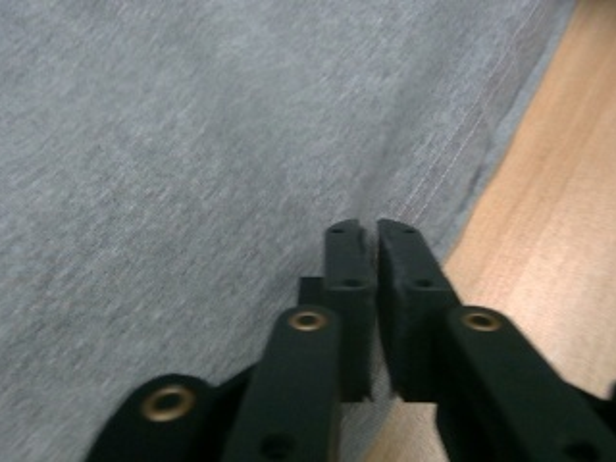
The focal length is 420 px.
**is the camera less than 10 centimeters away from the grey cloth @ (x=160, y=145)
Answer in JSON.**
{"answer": false}

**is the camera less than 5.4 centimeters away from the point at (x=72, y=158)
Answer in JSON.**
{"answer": false}

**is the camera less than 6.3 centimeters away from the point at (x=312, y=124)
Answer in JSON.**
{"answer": false}

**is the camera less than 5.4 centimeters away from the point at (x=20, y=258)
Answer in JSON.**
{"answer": false}

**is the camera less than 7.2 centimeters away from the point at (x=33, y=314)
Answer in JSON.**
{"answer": false}

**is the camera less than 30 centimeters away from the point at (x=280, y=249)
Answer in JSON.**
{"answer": true}

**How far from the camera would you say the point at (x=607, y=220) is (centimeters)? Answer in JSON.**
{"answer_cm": 14.1}

